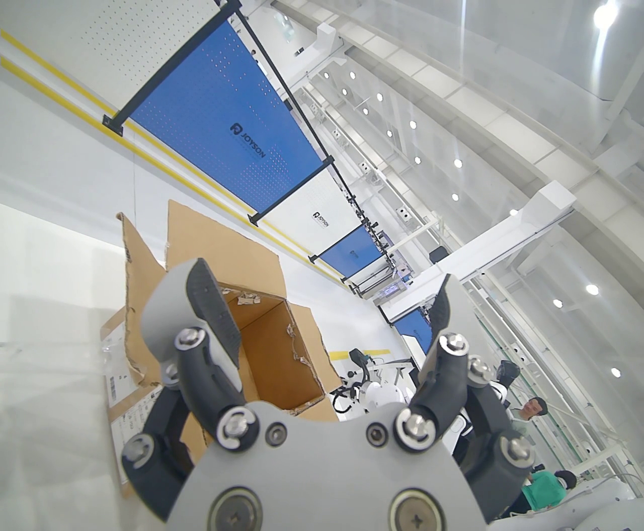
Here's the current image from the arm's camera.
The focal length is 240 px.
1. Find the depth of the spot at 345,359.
299.9 cm
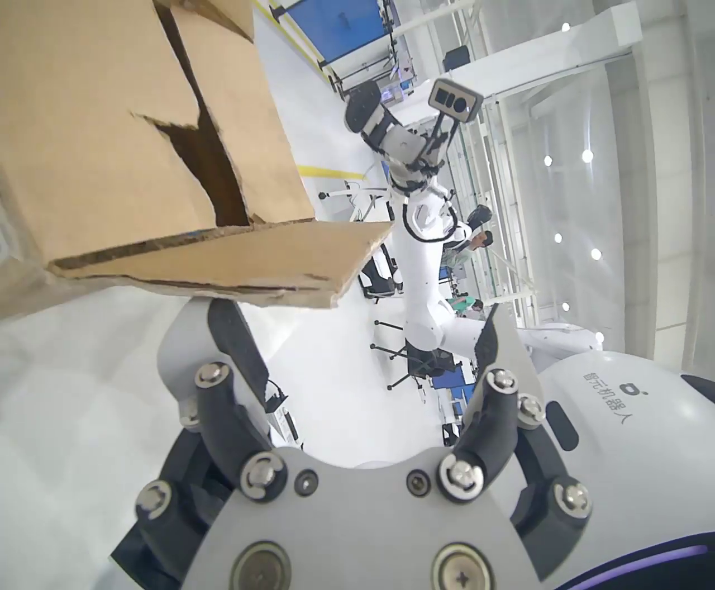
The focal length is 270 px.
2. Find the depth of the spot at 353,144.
477.5 cm
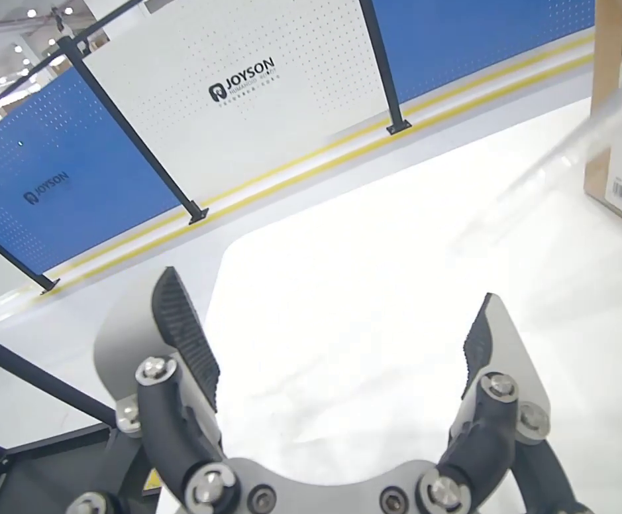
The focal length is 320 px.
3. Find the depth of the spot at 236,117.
194.7 cm
